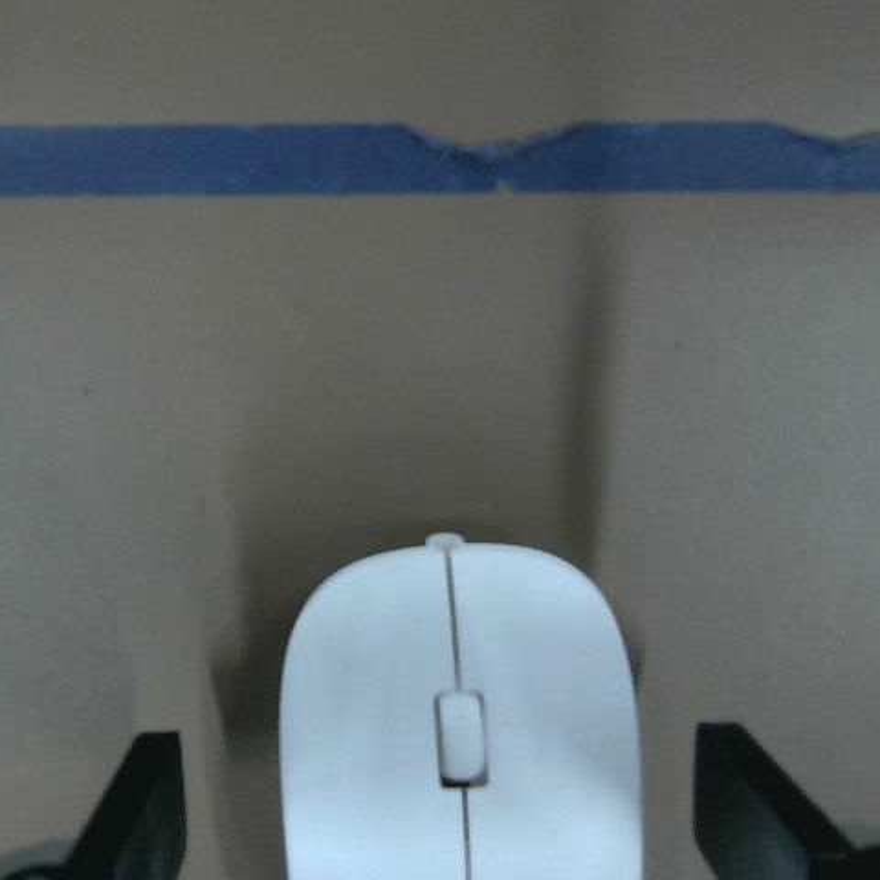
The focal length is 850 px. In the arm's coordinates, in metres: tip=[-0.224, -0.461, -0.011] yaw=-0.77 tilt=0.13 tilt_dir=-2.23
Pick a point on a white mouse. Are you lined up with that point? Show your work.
White mouse: at (459, 717)
Going straight down, the gripper lands at: (433, 746)
Error right in the picture: about 0.002 m
Error up in the picture: about 0.022 m
Picture right, in the arm's axes = (cos(yaw), sin(yaw)) = (cos(-0.77), sin(-0.77)) = (0.718, -0.696)
Picture up, in the arm's axes = (-sin(yaw), cos(yaw)) = (0.696, 0.718)
Move = error right * picture right + error up * picture up = 0.002 * (0.718, -0.696) + 0.022 * (0.696, 0.718) = (0.017, 0.014) m
Goal = tip + move = (-0.224, -0.461) + (0.017, 0.014) = (-0.207, -0.447) m
Distance to move = sqrt(0.017^2 + 0.014^2) = 0.022 m
Lined up (within 0.02 m)? 0.022 >= 0.02, so no
